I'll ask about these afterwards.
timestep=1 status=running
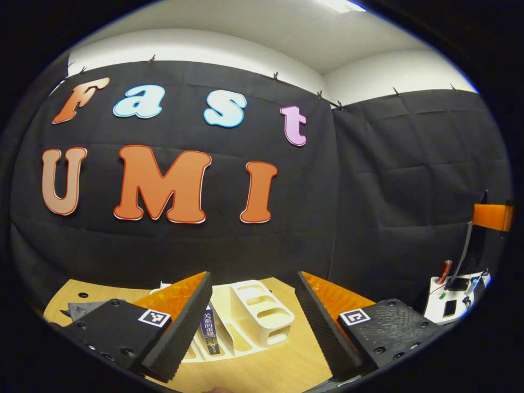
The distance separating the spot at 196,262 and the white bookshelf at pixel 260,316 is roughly 42.4 cm.
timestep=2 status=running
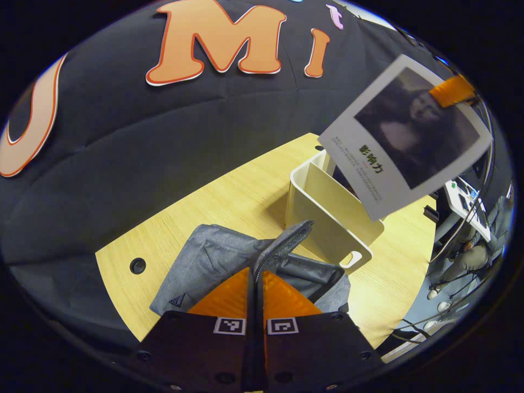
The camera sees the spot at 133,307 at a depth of 26.4 cm.
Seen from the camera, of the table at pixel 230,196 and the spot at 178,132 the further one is the table at pixel 230,196.
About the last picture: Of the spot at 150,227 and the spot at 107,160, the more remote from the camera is the spot at 150,227.
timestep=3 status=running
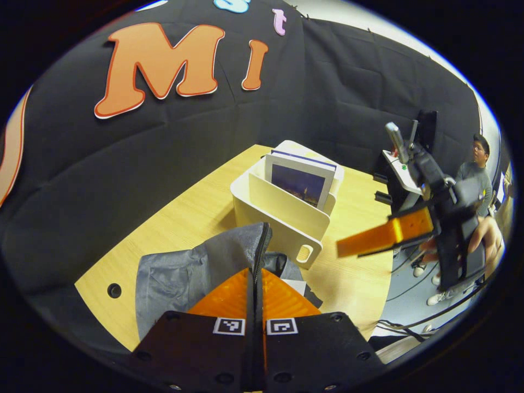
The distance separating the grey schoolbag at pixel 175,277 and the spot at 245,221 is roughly 23.3 cm.
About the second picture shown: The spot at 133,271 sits 34.5 cm from the camera.
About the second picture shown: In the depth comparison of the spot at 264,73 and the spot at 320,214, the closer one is the spot at 320,214.
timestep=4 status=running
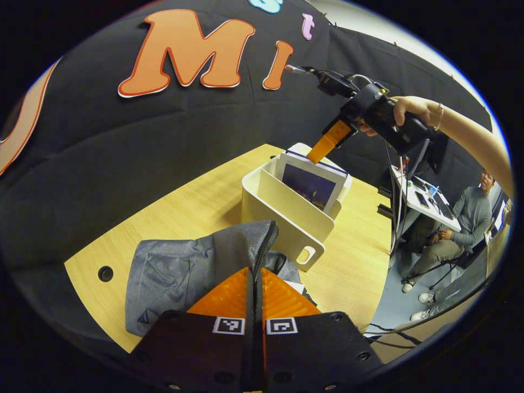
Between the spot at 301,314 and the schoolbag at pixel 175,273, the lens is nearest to the spot at 301,314.
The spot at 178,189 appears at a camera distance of 59.1 cm.
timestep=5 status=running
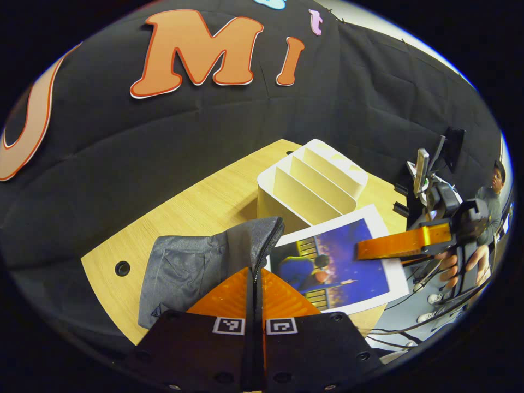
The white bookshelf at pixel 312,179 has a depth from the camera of 50.4 cm.
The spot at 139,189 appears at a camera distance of 42.1 cm.
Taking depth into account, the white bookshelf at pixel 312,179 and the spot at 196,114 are 39.7 cm apart.
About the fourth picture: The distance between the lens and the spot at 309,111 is 111.9 cm.
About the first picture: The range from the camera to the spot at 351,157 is 115.7 cm.
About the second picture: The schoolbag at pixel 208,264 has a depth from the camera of 35.1 cm.
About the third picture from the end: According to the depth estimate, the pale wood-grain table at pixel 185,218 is 53.2 cm from the camera.
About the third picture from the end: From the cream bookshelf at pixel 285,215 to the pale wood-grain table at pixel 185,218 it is 32.2 cm.
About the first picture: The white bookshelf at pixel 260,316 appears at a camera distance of 40.1 cm.
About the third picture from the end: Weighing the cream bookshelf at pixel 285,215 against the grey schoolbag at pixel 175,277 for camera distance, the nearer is the grey schoolbag.
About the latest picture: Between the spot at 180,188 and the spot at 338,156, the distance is 58.1 cm.
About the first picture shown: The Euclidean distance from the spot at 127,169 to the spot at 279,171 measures 72.3 cm.
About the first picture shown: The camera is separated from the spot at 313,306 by 8.8 cm.
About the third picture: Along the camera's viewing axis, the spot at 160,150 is 42.5 cm out.
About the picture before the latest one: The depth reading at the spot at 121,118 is 24.9 cm.
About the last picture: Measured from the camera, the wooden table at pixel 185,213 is 52.6 cm away.
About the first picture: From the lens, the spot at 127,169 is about 51.9 cm away.
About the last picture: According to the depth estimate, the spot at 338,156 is 57.7 cm from the camera.
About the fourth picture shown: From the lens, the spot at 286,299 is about 9.0 cm away.
